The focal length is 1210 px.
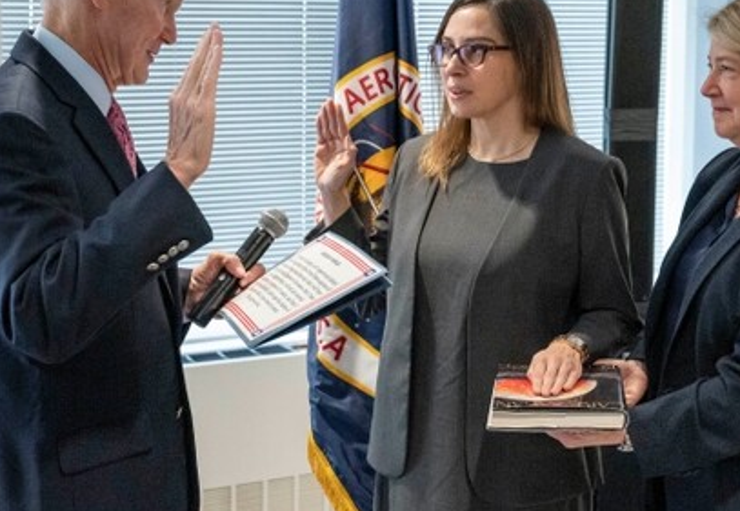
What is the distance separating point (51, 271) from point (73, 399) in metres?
0.21

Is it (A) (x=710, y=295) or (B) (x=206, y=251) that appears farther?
(B) (x=206, y=251)

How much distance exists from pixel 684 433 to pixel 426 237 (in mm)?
653

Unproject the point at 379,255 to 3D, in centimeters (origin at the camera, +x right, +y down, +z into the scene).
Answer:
(2, 0, 245)

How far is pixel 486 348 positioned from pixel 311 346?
1.07 metres

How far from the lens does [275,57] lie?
3854mm

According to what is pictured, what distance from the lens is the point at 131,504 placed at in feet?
5.33

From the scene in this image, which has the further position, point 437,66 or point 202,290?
point 437,66

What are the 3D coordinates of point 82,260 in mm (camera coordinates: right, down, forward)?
(-333, 6, 1421)

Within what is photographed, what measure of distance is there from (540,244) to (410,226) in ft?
0.88

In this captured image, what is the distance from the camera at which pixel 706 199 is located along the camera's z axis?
2.04 m

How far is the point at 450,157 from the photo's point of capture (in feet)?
7.66

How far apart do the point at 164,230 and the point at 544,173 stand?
0.94m

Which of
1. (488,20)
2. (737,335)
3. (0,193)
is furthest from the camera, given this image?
(488,20)

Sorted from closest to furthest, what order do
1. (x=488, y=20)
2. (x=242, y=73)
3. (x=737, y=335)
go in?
1. (x=737, y=335)
2. (x=488, y=20)
3. (x=242, y=73)

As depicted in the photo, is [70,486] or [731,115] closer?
[70,486]

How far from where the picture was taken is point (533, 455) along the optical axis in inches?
85.7

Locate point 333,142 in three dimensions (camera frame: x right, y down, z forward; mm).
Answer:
(-78, -241, 2597)

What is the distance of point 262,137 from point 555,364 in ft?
6.98

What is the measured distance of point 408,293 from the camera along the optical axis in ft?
7.40

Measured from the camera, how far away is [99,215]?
155cm

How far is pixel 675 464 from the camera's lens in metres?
1.83

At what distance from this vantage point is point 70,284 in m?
1.41
